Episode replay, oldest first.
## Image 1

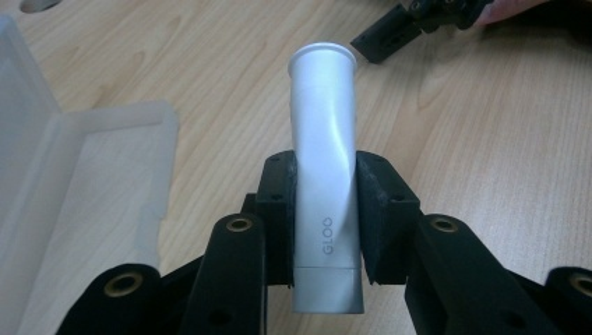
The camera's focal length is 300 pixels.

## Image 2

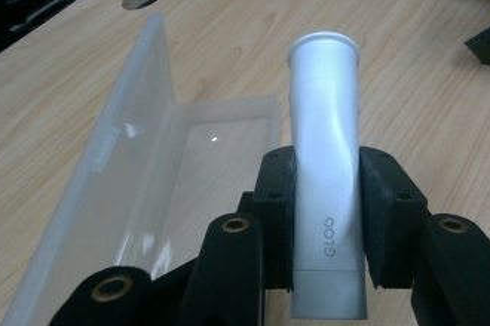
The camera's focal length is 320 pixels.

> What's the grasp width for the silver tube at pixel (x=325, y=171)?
1.7 cm
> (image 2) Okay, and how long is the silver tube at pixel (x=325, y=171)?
8.3 cm
